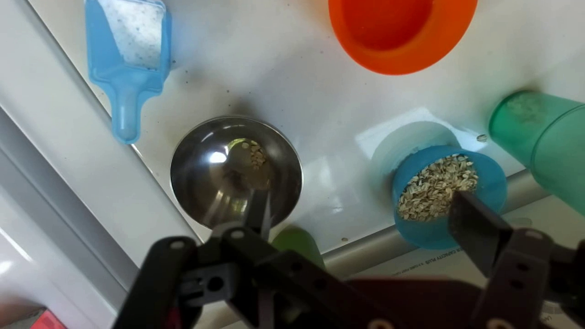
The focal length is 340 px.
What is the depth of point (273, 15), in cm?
30.6
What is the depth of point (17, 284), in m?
0.42
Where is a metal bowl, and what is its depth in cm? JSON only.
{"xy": [220, 170], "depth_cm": 34.8}
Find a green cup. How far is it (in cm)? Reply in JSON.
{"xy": [537, 121], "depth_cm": 29.2}
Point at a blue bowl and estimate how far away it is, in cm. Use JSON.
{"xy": [427, 234], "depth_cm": 38.7}
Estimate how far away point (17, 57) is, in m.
0.32
